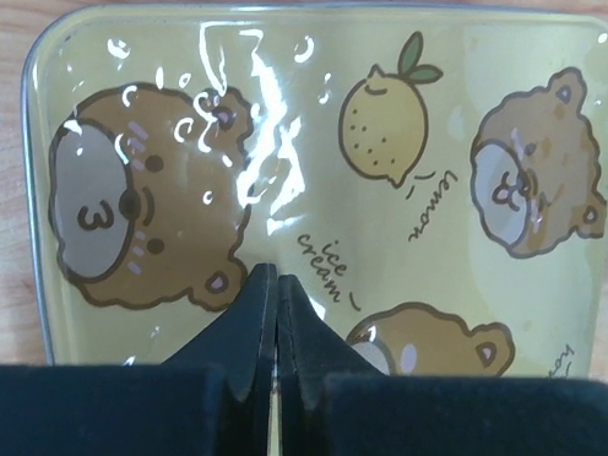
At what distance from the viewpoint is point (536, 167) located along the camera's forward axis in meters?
0.174

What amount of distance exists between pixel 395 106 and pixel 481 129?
31 mm

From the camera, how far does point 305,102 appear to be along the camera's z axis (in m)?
0.142

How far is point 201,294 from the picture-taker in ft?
0.475

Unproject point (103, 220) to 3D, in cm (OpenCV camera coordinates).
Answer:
(-5.0, -0.2, 13.0)

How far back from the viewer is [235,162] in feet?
0.457

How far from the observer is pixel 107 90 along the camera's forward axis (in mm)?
123

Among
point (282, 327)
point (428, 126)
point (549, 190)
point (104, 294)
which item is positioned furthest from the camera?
point (549, 190)

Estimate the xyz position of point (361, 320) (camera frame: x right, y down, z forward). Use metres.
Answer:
(0.017, 0.028, 0.165)

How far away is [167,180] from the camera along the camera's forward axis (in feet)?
0.438

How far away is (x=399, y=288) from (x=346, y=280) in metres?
0.018

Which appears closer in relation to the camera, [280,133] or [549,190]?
[280,133]

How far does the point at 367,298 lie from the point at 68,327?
0.281ft

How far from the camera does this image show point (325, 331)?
3.91 inches

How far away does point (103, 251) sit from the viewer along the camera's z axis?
132 millimetres

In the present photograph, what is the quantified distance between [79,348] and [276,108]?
0.082m

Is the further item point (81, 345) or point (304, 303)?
point (81, 345)

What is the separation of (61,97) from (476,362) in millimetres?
150

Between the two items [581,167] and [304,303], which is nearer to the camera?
[304,303]

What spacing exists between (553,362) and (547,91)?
0.315ft

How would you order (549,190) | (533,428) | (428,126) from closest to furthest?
(533,428)
(428,126)
(549,190)

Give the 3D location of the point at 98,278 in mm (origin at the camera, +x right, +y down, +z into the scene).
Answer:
(-53, 13, 133)

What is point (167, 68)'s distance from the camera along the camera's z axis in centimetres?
12.7
